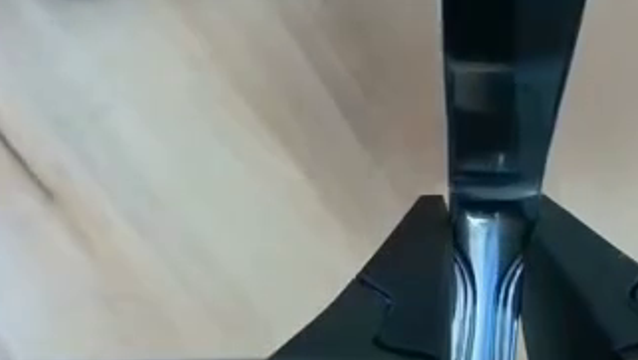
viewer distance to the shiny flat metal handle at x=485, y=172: 8.4 centimeters
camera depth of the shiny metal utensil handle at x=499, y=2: 7.0 centimeters
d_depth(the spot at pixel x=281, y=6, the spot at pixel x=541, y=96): 4.3 centimeters
